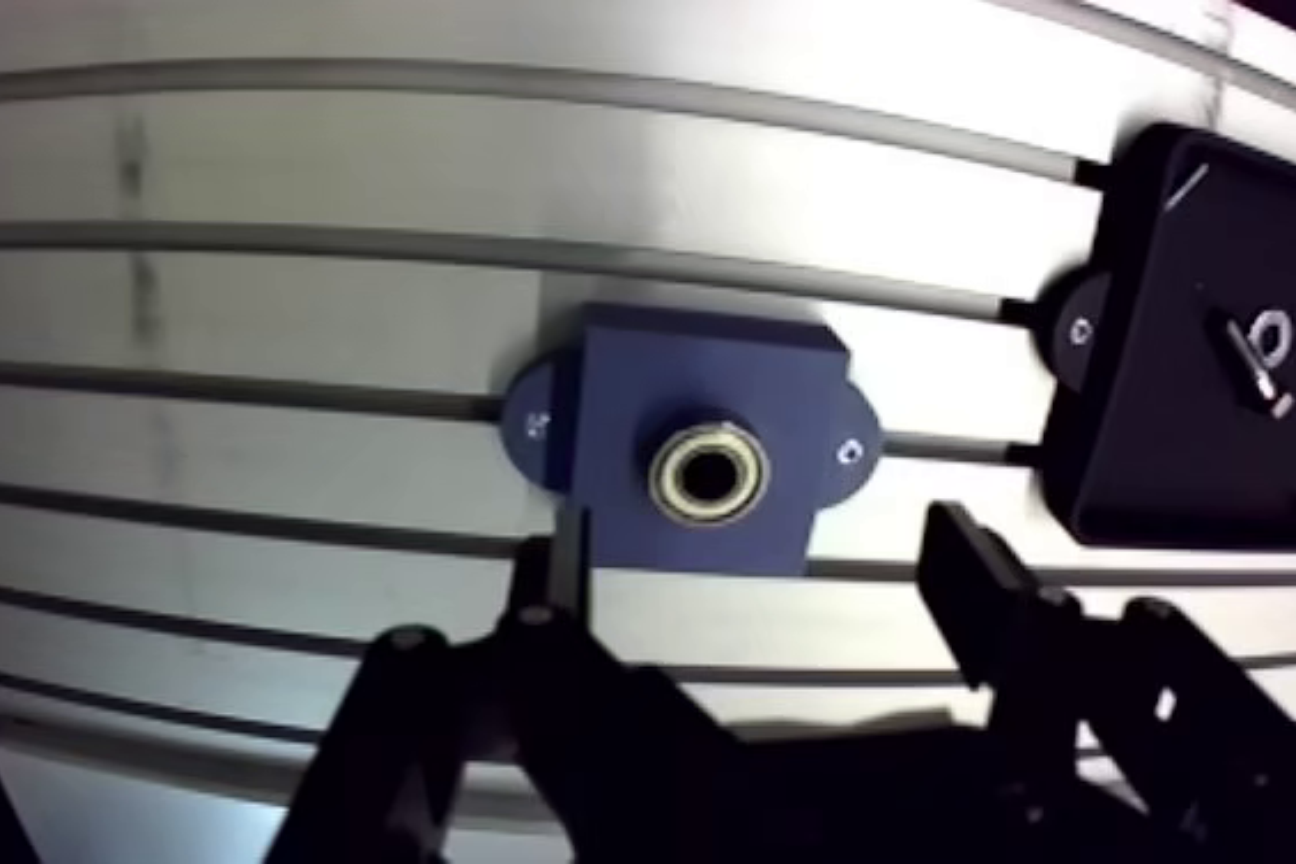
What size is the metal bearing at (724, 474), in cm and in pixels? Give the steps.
Actual size ≈ 3.4 cm
Opposite edges: (649, 474), (768, 474)
Size in pixels = 768 - 649 = 119 px
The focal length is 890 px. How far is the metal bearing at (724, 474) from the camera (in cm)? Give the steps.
Depth = focal length * actual size / size in pixels = 890 * 3.4 / 119 = 25.4 cm
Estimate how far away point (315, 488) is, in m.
0.28
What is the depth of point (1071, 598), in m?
0.13
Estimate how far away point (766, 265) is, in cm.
26.1
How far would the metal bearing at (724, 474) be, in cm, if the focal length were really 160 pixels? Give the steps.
Depth = focal length * actual size / size in pixels = 160 * 3.4 / 119 = 4.6 cm
